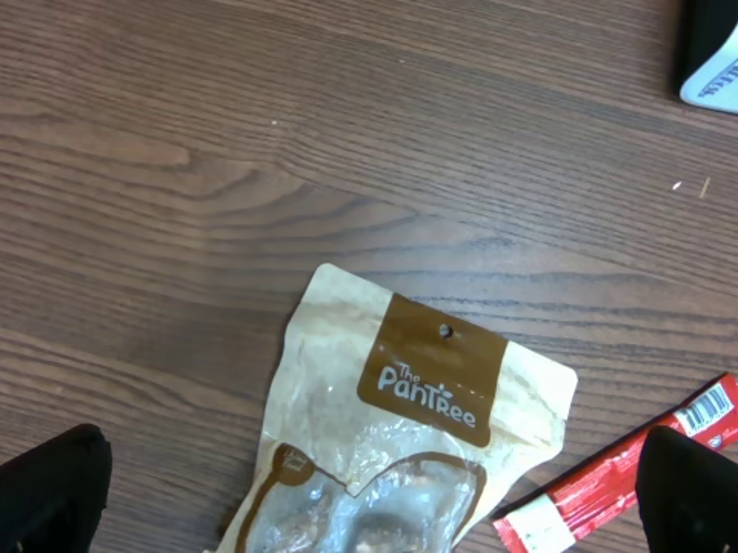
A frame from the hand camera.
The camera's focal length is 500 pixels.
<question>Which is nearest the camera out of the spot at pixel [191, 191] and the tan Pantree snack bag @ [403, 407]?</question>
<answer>the tan Pantree snack bag @ [403, 407]</answer>
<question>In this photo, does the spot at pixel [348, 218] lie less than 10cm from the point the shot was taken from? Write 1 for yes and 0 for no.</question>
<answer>0</answer>
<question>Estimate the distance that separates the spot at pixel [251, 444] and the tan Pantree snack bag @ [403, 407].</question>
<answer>9.0cm</answer>
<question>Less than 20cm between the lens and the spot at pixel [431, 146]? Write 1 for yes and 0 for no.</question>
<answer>0</answer>
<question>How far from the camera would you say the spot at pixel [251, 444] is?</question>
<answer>27.2cm</answer>
